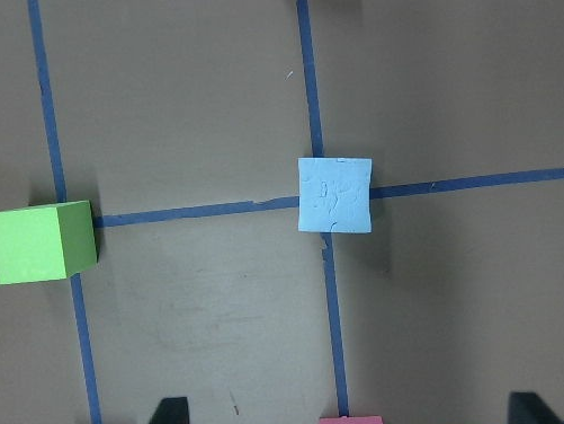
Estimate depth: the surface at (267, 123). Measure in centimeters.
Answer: 47.6
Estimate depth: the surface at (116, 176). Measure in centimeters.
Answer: 49.1
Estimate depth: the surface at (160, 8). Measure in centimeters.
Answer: 47.4
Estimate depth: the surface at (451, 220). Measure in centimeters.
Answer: 47.0
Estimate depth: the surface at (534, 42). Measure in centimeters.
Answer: 45.1
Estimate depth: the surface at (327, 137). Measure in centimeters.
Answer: 47.3
